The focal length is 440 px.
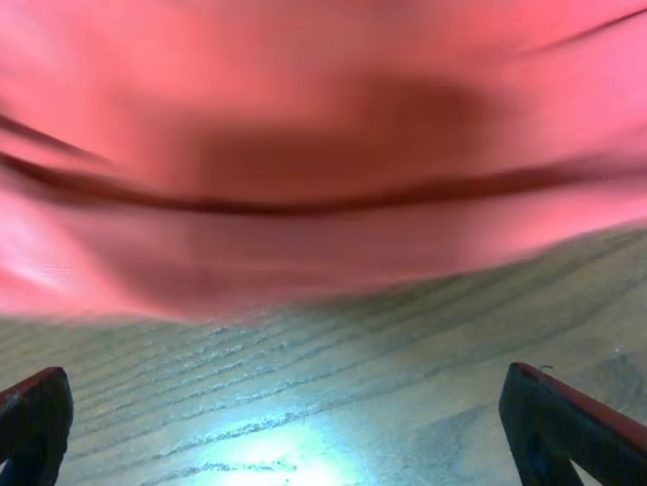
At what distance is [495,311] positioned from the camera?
0.562ft

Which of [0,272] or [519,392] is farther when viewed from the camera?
[0,272]

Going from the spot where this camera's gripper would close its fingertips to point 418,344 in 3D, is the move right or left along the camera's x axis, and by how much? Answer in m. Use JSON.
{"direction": "right", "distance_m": 0.045}

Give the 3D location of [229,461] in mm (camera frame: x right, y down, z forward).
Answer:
(-37, 85, 168)

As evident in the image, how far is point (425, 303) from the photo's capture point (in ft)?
0.564

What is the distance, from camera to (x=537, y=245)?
0.173 meters

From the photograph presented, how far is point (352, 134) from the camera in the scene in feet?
0.566

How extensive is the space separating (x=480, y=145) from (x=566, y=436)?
4.79 inches

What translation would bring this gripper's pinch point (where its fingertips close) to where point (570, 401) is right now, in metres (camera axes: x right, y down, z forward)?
(0.052, -0.007, -0.015)

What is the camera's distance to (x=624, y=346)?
170 mm

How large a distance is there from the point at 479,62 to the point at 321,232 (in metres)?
0.092

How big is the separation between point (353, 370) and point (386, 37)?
0.131 meters

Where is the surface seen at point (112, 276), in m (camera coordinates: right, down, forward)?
(-0.087, 0.014, 0.172)

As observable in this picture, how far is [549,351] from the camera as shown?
0.170 meters

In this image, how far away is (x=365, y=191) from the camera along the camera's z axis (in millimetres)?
172

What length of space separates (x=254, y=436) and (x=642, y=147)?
184 mm

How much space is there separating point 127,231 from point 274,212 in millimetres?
61

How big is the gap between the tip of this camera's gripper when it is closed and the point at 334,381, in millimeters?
79

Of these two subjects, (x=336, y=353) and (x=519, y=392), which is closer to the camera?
(x=519, y=392)

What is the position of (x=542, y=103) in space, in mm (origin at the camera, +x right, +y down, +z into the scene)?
(84, -54, 177)

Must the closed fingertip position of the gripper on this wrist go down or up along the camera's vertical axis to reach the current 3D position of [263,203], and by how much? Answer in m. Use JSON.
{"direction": "up", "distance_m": 0.050}

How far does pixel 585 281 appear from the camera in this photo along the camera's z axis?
17.2 centimetres

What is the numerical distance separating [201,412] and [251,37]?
151 mm

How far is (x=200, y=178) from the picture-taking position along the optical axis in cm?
17.2

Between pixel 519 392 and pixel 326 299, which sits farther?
pixel 326 299
